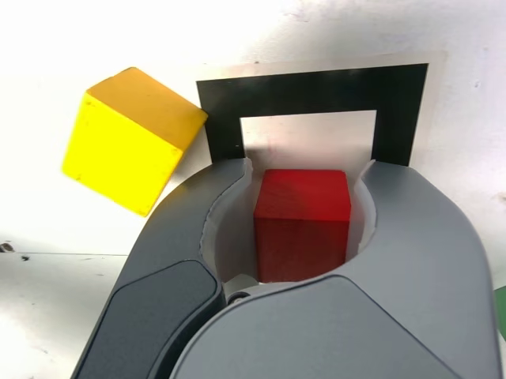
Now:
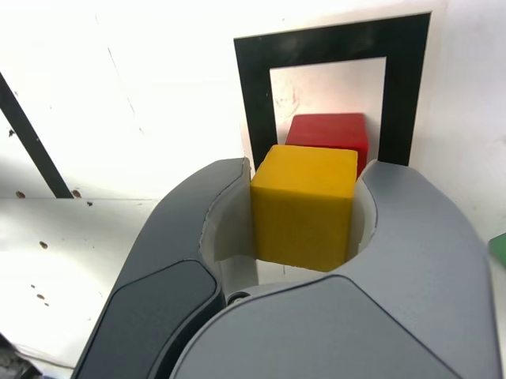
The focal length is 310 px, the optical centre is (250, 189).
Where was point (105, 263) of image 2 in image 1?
[48, 320]
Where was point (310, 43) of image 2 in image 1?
[289, 90]
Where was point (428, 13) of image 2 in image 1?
[425, 65]
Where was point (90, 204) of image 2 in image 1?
[26, 258]
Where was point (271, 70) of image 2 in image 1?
[242, 119]
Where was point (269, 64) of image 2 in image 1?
[241, 112]
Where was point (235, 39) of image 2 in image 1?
[198, 82]
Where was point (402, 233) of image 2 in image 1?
on the gripper
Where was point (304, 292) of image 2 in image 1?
on the gripper
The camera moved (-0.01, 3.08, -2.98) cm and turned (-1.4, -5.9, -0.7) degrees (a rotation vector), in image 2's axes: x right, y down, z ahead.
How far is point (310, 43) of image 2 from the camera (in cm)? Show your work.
In image 1: (289, 90)
Lens distortion: small
Without the rotation = (289, 90) rotated by (1.4, 5.9, 0.7) degrees = (324, 80)
Parallax in y = 80 - 43 = 37 px
Pixels from centre = 80 - 189 = -109 px
Depth = (focal length * move down - pixels from centre * move ahead) / parallax = (310 * 3.08 - (-109) * (-2.98)) / 37 = (954.8 - 324.82) / 37 = 629.98 / 37 = 17.0 cm
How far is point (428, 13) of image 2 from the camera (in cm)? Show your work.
In image 1: (425, 65)
Lens distortion: small
Without the rotation = (425, 65) rotated by (1.4, 5.9, 0.7) degrees = (474, 50)
Parallax in x = 474 - 428 = 46 px
Pixels from centre = 474 - 250 = 224 px
Depth = (focal length * move right - pixels from centre * move ahead) / parallax = (310 * (-0.01) - 224 * (-2.98)) / 46 = (-3.1 - (-667.52)) / 46 = 664.42 / 46 = 14.4 cm
